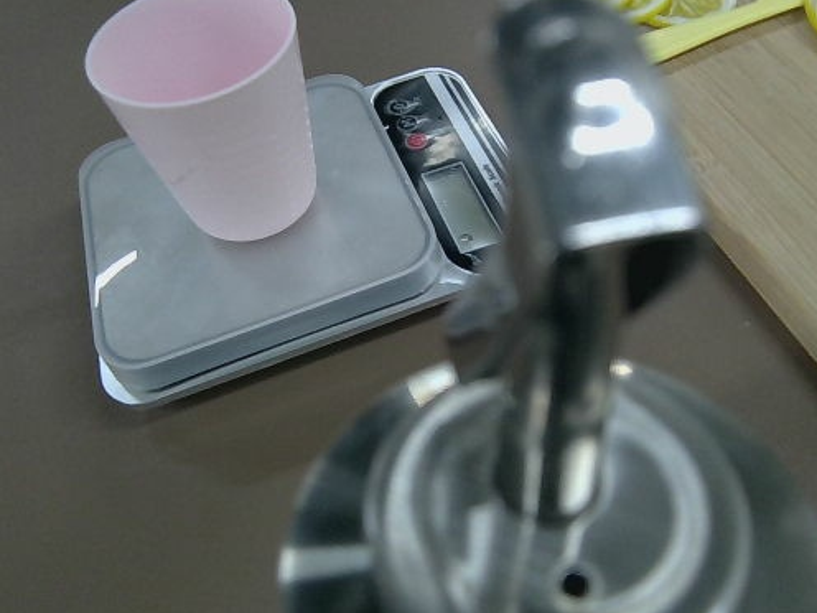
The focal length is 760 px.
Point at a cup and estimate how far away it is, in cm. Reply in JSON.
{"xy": [195, 65], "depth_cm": 31.5}
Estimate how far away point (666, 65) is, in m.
0.398
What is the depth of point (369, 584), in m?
0.126
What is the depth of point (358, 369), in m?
0.328
